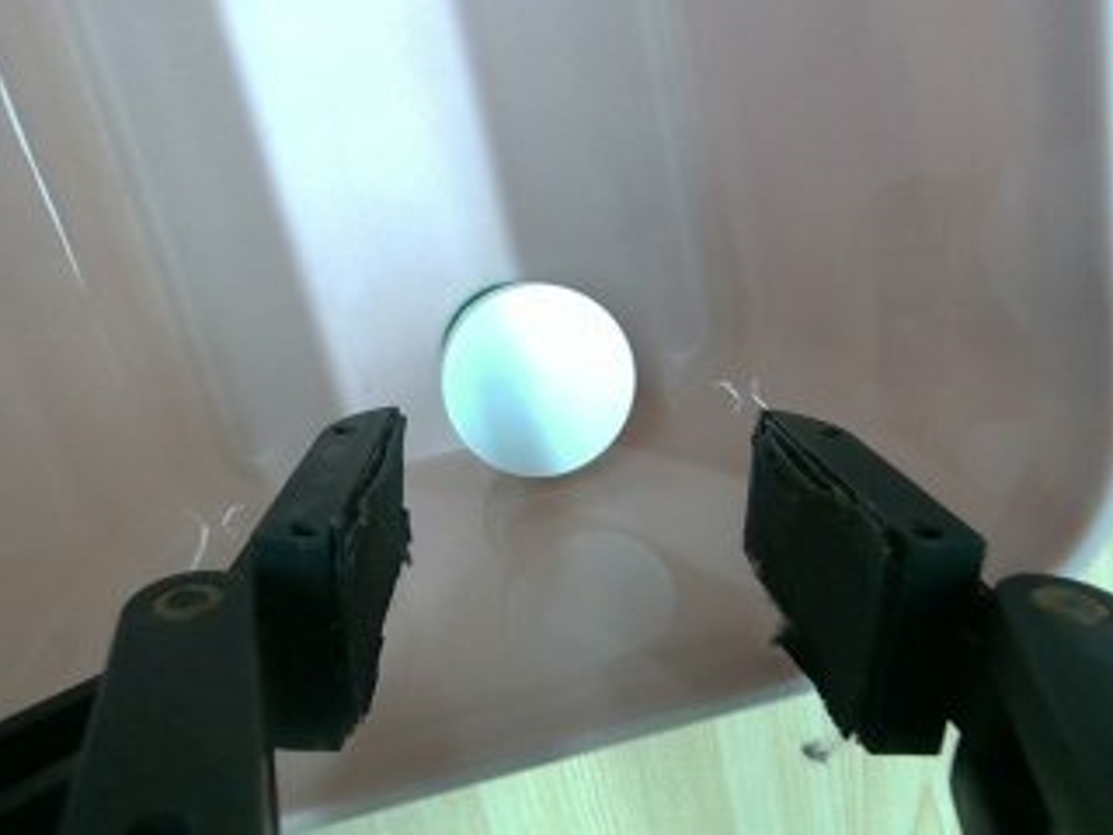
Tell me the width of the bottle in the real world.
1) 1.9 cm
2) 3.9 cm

2

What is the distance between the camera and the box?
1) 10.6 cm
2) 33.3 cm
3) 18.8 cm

3

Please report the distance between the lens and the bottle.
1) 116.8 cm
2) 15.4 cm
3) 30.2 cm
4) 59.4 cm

2

